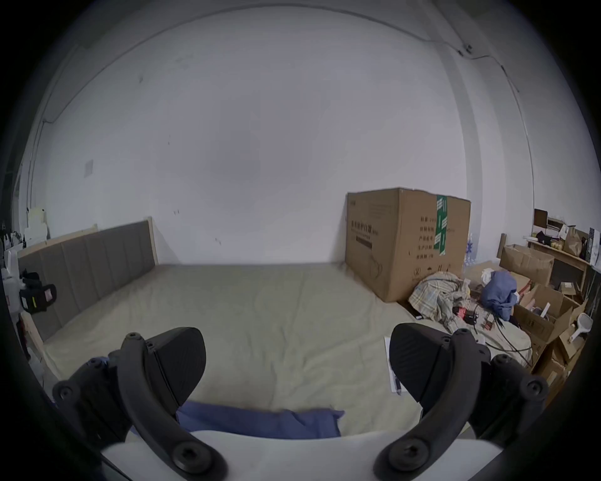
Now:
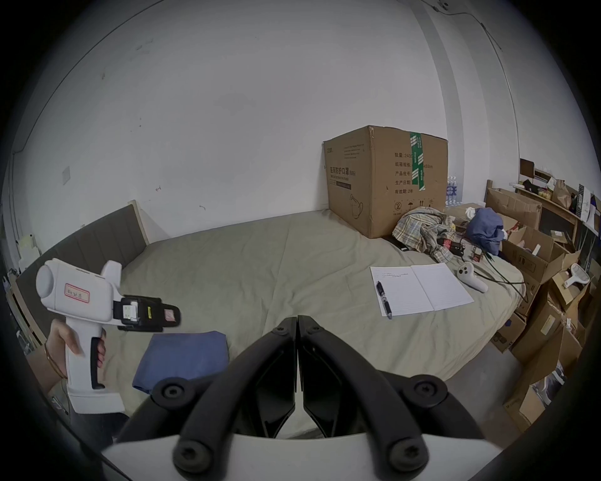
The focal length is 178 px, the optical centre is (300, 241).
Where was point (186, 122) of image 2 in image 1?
[214, 152]
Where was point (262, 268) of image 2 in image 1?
[273, 325]
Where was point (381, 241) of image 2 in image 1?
[396, 307]
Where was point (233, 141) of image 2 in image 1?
[258, 180]
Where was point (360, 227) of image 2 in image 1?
[377, 288]
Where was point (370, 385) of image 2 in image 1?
on the gripper
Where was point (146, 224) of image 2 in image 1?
[158, 244]
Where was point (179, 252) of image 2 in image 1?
[187, 284]
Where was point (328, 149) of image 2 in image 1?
[352, 202]
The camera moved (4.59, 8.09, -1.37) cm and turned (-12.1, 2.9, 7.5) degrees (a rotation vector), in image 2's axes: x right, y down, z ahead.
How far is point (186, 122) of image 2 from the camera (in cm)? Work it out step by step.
Same point in image 1: (214, 152)
Lens distortion: too large to triangulate
Depth by eye ~ 87.8 cm
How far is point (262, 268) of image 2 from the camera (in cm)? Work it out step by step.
Same point in image 1: (273, 325)
Lens distortion: too large to triangulate
Depth by eye ~ 63.3 cm
